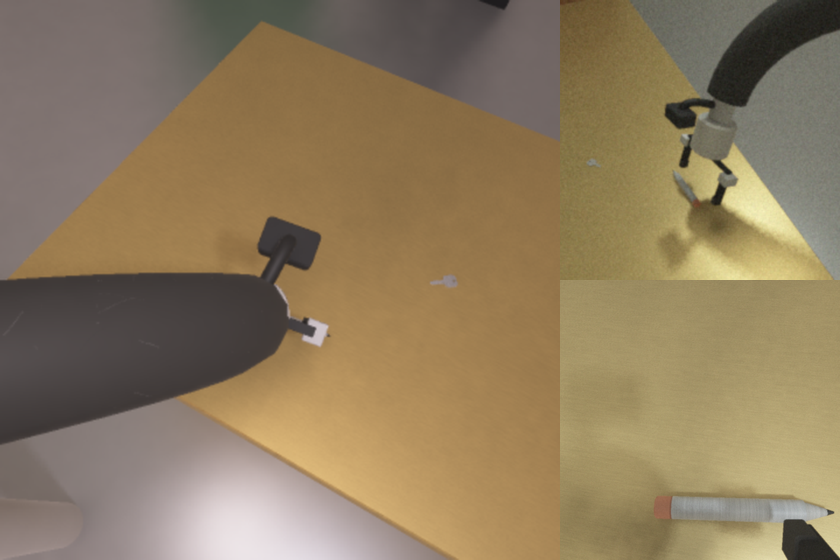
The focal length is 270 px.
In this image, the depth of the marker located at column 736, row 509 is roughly 0.162m.
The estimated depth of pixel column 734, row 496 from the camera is 0.177m.
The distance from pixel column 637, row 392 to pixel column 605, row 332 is 0.067m.
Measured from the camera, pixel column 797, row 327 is 0.221m away.
